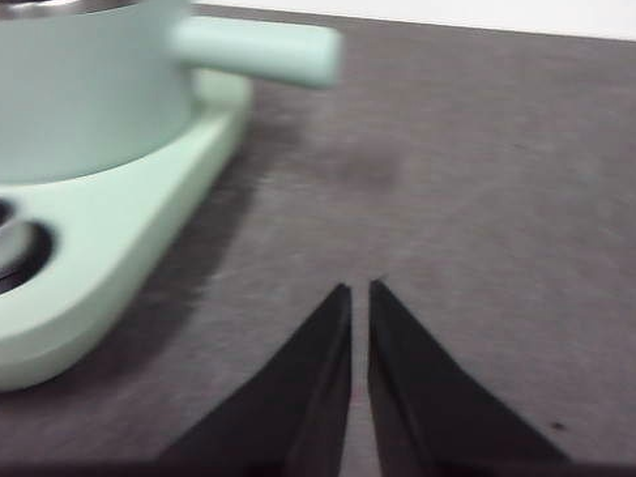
Question: Relative to the hand, does the steamer at (55, 72) fall on the left or right?
Answer: Left!

Question: How far away from the viewer does the steamer at (55, 72) sit? Answer in centimeters. Round it.
Answer: About 26cm from the camera.

Question: Given the wrist camera frame, should the end effector be moved up or down to point directly at the steamer at (55, 72)?
Answer: Up, toward the steamer at (55, 72).

